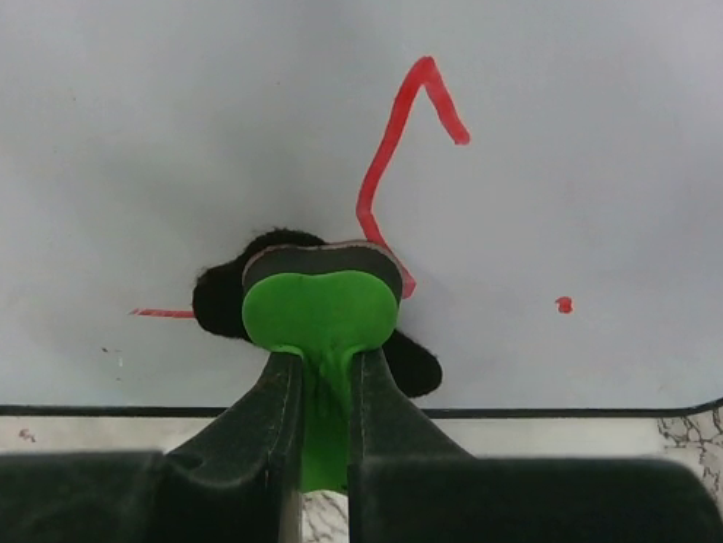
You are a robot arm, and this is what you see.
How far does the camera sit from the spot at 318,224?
13.9 cm from the camera.
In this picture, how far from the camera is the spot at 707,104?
I'd estimate 12.3 cm.
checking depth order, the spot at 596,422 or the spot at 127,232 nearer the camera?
The spot at 127,232 is closest.
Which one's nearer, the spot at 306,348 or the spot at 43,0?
The spot at 43,0 is in front.
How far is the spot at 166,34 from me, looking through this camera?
The depth is 10.6 cm.
